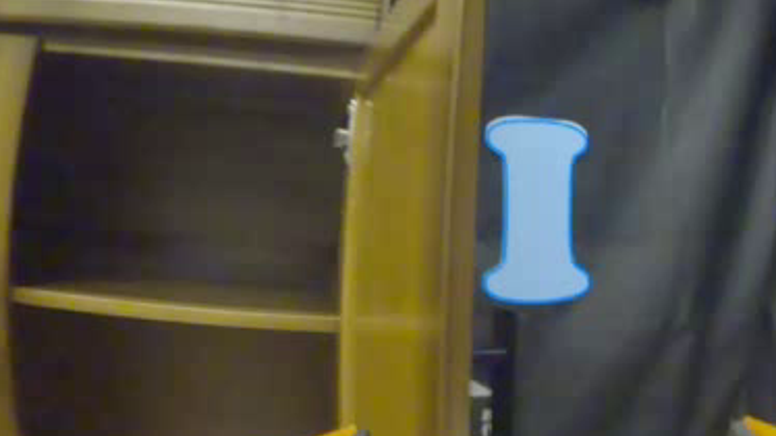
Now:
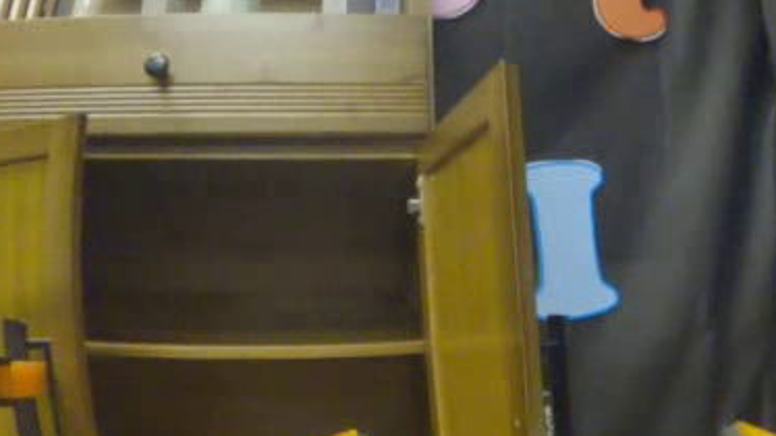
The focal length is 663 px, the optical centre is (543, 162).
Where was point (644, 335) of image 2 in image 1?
[614, 330]
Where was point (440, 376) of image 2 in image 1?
[350, 348]
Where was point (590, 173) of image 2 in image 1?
[573, 137]
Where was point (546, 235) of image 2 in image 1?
[514, 201]
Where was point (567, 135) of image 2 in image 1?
[552, 92]
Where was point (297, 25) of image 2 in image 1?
out of view
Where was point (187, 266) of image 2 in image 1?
[90, 199]
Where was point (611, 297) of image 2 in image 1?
[580, 283]
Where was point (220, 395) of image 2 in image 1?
[112, 353]
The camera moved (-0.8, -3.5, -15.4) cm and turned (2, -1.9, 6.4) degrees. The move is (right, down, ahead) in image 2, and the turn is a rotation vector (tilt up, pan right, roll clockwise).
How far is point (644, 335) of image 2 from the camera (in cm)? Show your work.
Same point in image 1: (614, 330)
Lens distortion: too large to triangulate
Depth ≈ 109.4 cm
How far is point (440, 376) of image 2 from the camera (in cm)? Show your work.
Same point in image 1: (350, 348)
Lens distortion: too large to triangulate
Depth ≈ 58.6 cm
